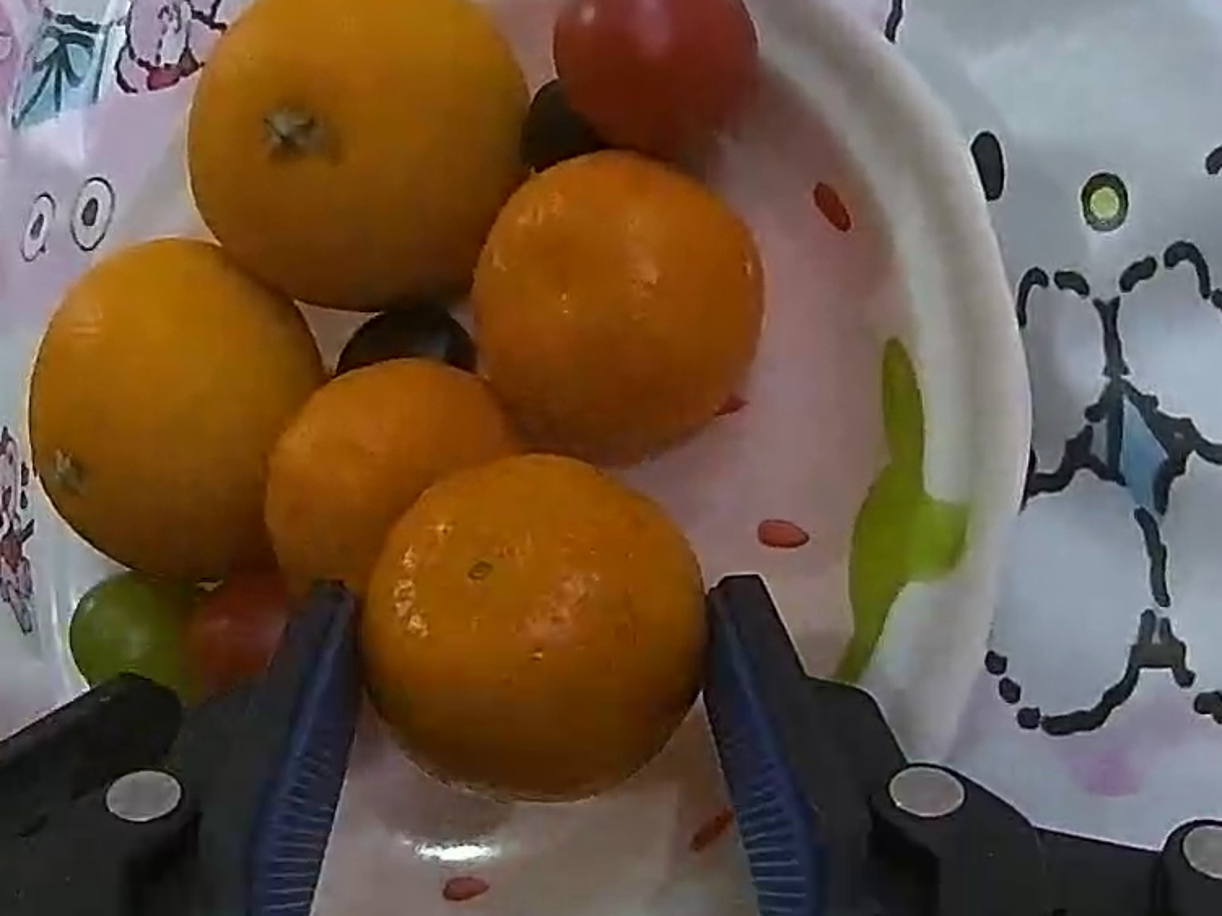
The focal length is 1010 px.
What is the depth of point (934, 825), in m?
0.072
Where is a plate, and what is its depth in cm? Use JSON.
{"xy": [861, 477], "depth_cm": 13.4}
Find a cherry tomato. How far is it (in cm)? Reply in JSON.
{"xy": [653, 44], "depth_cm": 13.5}
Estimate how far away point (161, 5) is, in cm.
24.0
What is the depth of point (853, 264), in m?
0.138
